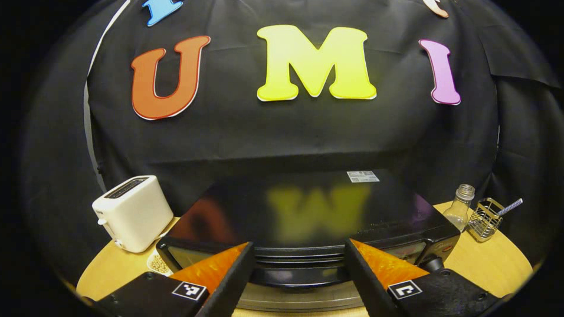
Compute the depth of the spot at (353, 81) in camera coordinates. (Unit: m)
0.469
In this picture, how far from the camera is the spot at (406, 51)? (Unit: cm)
43.7
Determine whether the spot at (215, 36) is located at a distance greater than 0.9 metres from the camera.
No.
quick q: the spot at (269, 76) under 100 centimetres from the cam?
Yes.
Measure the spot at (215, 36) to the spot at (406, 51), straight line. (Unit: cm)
62.4
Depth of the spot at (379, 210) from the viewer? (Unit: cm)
18.4
